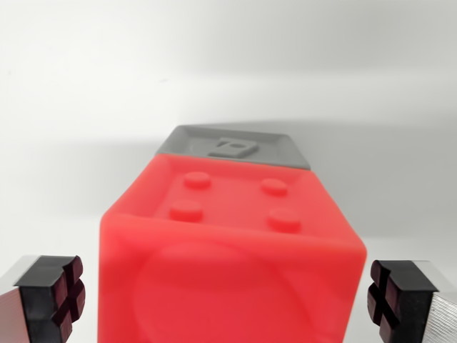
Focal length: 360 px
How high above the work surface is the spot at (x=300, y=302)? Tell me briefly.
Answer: The spot at (x=300, y=302) is 10.5 centimetres above the work surface.
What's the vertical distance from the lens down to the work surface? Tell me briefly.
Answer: The camera is 17.1 centimetres above the work surface.
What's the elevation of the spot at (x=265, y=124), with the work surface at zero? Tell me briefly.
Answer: Measured up from the work surface, the spot at (x=265, y=124) is at 0.0 centimetres.
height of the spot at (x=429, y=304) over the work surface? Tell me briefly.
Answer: The spot at (x=429, y=304) is 8.8 centimetres above the work surface.
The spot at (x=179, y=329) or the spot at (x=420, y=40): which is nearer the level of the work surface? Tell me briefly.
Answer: The one that's lower is the spot at (x=420, y=40).
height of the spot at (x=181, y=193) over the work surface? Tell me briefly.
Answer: Measured up from the work surface, the spot at (x=181, y=193) is at 8.2 centimetres.
